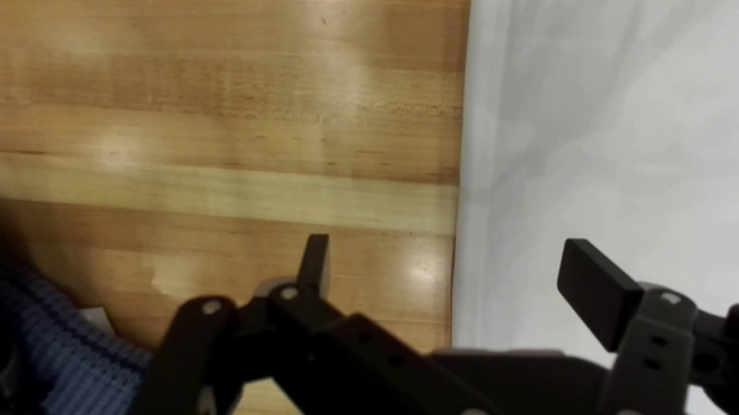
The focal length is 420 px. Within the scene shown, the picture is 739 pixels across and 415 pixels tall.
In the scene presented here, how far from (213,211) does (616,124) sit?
0.656 feet

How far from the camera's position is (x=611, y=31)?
17.6cm

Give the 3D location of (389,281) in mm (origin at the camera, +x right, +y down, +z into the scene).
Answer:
(10, 40, 229)

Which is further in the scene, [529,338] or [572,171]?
[529,338]

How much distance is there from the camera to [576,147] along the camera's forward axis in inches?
7.62

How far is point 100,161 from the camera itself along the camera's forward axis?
22.2 cm

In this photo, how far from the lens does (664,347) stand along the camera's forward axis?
0.088 m

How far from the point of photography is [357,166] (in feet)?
0.684

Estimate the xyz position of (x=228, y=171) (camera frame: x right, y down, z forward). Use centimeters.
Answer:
(-7.2, -1.9, 21.7)

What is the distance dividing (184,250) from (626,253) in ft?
0.758

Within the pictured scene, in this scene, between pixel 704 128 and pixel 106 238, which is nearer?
pixel 704 128

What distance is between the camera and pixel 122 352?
0.239 meters

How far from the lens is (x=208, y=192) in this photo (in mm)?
222

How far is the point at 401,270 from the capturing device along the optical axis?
22.6 centimetres

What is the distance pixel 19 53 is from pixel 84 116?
0.042 meters

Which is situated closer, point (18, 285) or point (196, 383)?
point (196, 383)

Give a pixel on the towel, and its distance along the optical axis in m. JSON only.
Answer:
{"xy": [605, 144], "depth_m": 0.192}

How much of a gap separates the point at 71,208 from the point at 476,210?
219mm
